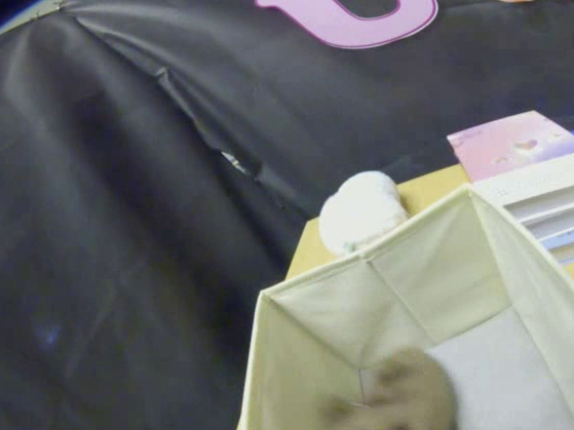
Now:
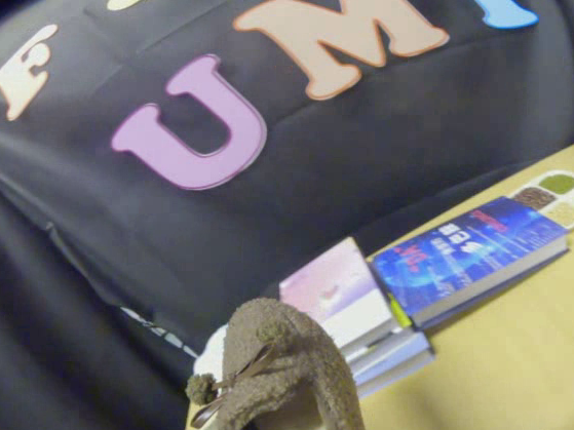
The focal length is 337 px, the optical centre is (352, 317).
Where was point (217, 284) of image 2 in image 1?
[353, 143]
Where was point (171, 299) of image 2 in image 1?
[289, 149]
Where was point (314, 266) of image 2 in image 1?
[495, 125]
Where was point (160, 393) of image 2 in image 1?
[251, 250]
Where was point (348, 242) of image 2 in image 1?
[533, 114]
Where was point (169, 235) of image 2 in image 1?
[311, 82]
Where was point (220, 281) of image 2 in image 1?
[357, 140]
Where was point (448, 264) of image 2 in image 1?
out of view
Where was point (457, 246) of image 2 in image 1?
out of view
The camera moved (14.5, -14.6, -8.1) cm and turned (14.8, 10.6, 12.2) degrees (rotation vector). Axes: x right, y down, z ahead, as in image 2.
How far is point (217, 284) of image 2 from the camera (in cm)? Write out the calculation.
Match in image 1: (353, 143)
Lens distortion: too large to triangulate
Estimated depth ≈ 81.5 cm
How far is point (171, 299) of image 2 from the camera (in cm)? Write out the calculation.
Match in image 1: (289, 149)
Lens distortion: too large to triangulate
Estimated depth ≈ 81.3 cm
